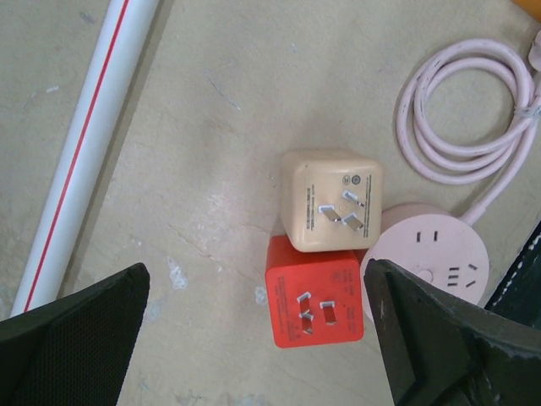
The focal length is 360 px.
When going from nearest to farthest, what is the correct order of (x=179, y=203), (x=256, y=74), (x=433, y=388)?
(x=433, y=388)
(x=256, y=74)
(x=179, y=203)

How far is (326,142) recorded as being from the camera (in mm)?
265

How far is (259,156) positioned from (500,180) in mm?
180

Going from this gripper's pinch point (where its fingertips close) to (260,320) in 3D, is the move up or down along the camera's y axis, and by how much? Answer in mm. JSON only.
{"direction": "down", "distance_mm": 72}

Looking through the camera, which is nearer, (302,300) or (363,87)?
(302,300)

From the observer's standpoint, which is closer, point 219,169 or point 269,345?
point 219,169

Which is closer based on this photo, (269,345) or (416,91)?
(416,91)

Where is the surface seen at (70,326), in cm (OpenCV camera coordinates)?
(-5.0, 3.1, 9.2)

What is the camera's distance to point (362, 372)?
12.46 inches

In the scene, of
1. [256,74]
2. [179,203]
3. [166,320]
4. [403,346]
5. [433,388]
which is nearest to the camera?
[433,388]

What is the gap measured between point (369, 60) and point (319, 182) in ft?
0.345

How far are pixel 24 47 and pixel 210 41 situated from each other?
123 millimetres

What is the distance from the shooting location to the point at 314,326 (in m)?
0.235

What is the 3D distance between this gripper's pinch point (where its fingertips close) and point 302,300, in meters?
0.093

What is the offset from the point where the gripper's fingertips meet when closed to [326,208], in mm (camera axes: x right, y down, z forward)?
(36, -22, 66)

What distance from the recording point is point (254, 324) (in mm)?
302

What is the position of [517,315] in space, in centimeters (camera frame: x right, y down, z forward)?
(21.4, 9.7, 30.3)

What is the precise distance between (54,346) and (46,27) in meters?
0.237

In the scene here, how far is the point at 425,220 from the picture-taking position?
25.1 cm

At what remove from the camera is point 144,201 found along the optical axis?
27.3cm

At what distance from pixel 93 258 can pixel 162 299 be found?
2.44 inches

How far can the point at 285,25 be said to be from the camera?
0.245 m

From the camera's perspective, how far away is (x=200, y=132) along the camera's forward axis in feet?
0.858

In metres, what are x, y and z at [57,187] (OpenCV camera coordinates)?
(-0.141, -0.010, 0.244)

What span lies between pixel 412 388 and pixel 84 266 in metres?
0.257

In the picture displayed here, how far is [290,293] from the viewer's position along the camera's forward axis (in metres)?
0.230

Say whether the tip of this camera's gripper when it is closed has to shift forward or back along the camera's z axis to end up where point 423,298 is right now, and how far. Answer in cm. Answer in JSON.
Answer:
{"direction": "back", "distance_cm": 4.5}
